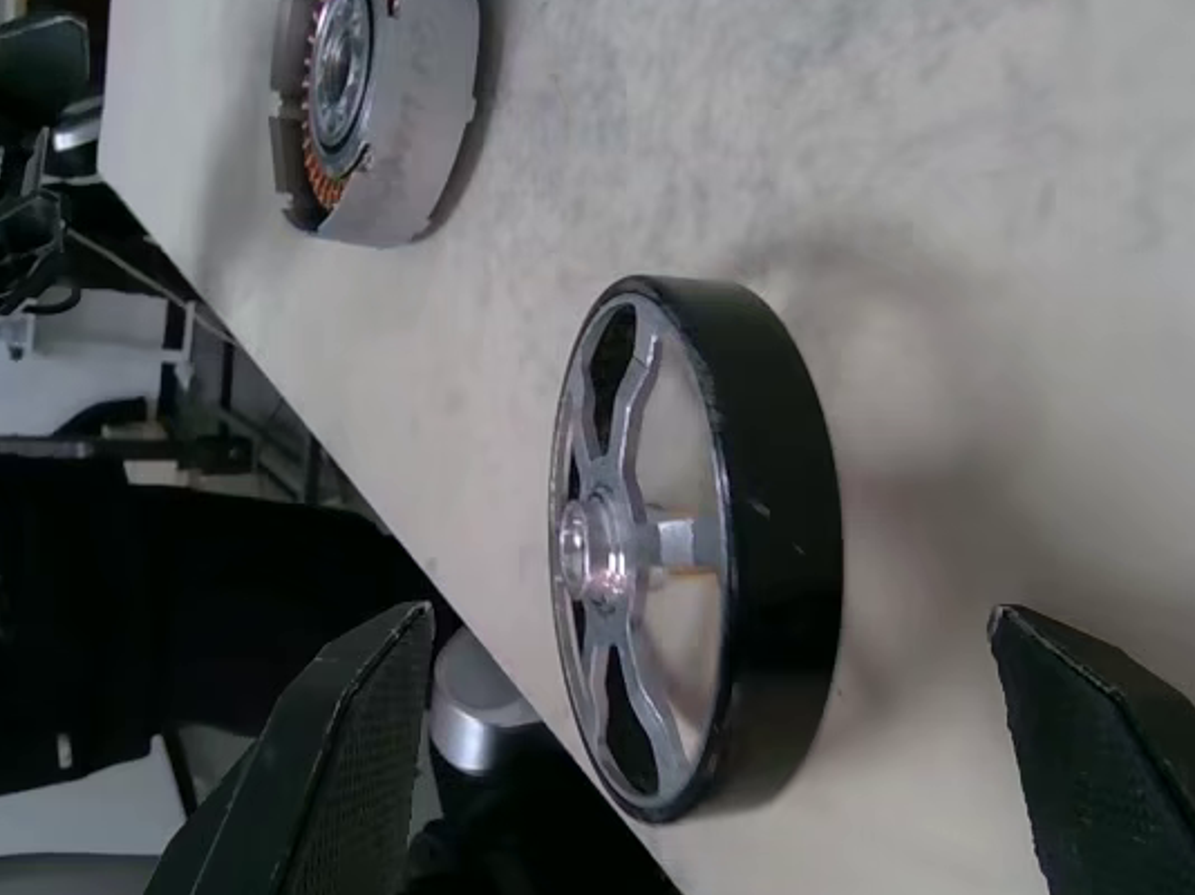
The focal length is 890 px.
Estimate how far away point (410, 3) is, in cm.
20.0
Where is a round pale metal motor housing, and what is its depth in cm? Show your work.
Location: (674, 750)
Edge pixels: (695, 280), (695, 808)
Apparent size = 808 - 280 = 528 px
Actual size ≈ 6.7 cm
Depth = focal length · actual size / apparent size = 890 · 6.7 / 528 = 11.3 cm
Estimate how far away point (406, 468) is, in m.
0.24
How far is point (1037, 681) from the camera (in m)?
0.09
